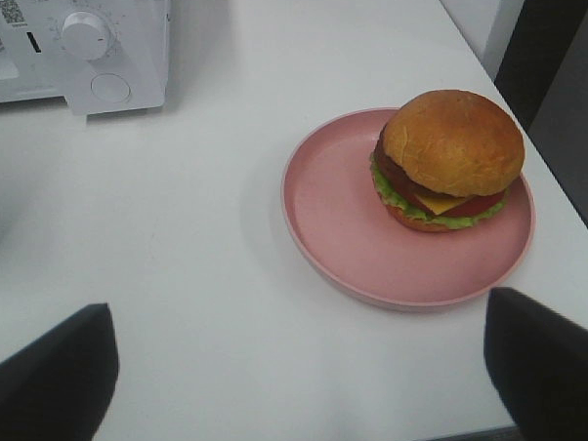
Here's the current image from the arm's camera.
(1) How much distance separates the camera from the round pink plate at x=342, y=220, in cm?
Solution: 42.0 cm
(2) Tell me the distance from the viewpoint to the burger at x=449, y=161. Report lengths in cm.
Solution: 35.2 cm
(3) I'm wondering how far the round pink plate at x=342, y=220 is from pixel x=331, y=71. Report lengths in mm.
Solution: 216 mm
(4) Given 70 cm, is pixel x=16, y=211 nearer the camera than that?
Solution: yes
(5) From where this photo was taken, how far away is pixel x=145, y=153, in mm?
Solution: 483 mm
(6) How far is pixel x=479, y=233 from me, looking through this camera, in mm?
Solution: 406 mm
